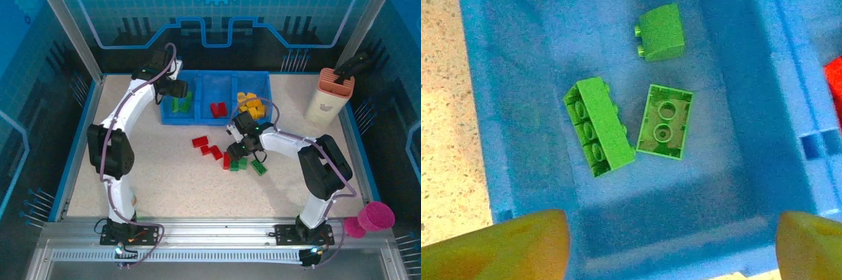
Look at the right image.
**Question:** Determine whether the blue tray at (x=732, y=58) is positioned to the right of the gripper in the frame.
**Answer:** yes

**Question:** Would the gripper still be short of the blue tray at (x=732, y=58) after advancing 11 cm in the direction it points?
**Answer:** yes

